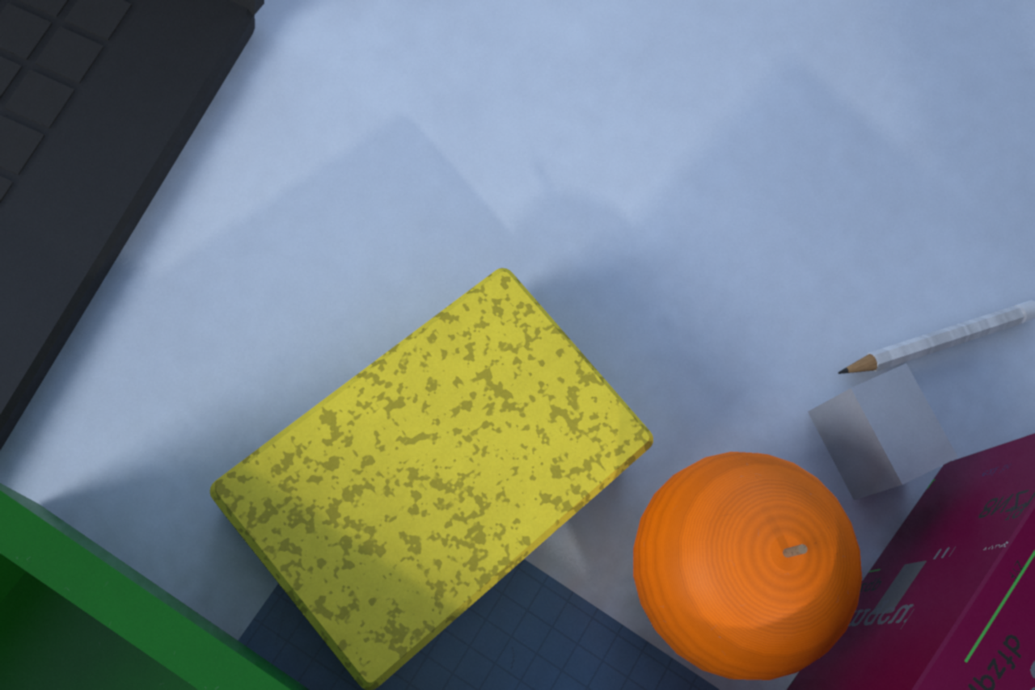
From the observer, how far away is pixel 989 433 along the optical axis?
0.37 meters

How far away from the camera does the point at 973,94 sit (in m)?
0.42

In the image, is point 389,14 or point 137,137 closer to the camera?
point 137,137

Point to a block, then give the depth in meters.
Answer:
[882,433], 0.331 meters

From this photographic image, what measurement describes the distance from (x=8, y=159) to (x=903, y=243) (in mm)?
319

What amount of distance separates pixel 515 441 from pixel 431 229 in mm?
94

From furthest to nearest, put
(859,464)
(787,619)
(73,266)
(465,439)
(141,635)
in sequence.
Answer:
(859,464) > (73,266) > (465,439) > (787,619) > (141,635)

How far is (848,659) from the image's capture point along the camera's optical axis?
0.31 meters

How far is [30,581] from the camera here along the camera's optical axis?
30.3cm

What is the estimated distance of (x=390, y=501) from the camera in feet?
0.97

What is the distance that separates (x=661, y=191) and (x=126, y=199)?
0.616ft

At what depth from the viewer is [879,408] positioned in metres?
0.33

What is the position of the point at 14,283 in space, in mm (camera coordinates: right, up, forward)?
(-157, 19, 320)

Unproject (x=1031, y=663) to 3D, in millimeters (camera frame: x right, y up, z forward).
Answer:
(135, -84, 269)

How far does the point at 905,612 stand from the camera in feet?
0.99

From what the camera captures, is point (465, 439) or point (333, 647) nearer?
point (333, 647)

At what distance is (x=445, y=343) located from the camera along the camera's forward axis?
1.024 ft

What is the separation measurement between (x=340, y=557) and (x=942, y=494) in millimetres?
202
